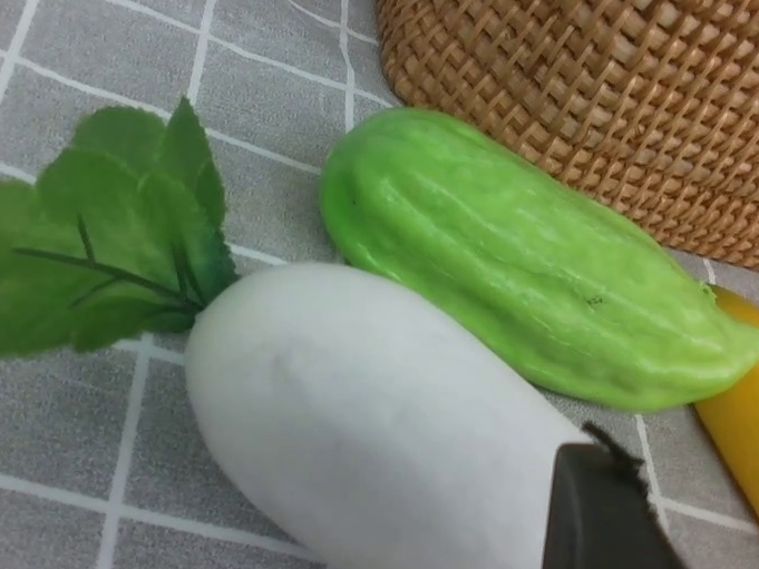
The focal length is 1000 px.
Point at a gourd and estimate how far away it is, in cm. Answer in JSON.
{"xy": [450, 217], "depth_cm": 26.1}
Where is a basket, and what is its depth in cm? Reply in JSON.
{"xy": [702, 19], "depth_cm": 28.9}
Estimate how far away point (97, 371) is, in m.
0.225
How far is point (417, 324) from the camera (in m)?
0.211
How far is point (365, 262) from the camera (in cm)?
27.3
